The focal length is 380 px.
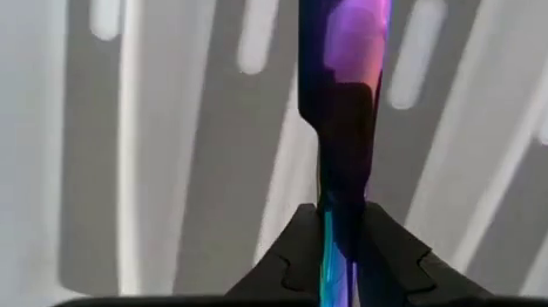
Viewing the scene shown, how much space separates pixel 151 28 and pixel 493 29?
124 mm

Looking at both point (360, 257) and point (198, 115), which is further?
point (198, 115)

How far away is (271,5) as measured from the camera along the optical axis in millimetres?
138

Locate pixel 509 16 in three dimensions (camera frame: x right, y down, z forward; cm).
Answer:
(8.2, -4.7, 12.5)

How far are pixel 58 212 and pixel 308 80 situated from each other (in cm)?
14.9

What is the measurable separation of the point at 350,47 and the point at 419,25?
7.0 centimetres

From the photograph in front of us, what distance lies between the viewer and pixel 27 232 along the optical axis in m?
0.184

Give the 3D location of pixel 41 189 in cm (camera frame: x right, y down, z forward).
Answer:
(-10.3, 1.6, 17.5)

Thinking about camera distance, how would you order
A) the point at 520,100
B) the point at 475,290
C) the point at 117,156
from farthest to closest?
1. the point at 117,156
2. the point at 520,100
3. the point at 475,290

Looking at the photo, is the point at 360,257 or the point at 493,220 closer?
the point at 360,257

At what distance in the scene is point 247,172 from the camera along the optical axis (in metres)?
0.158

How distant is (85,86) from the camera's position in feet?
0.518

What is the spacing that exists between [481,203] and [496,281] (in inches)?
1.49

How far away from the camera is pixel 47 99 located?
0.162 meters

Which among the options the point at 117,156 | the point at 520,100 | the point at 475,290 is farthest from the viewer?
the point at 117,156

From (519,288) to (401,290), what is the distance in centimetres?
13.1

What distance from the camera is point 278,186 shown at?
0.156m

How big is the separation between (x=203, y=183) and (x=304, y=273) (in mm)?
104

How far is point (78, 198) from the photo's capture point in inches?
6.87

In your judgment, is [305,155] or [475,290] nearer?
[475,290]

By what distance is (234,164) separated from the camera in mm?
158

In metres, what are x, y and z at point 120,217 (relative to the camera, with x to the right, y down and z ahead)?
(-0.069, 0.029, 0.174)

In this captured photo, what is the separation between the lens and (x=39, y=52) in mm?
156
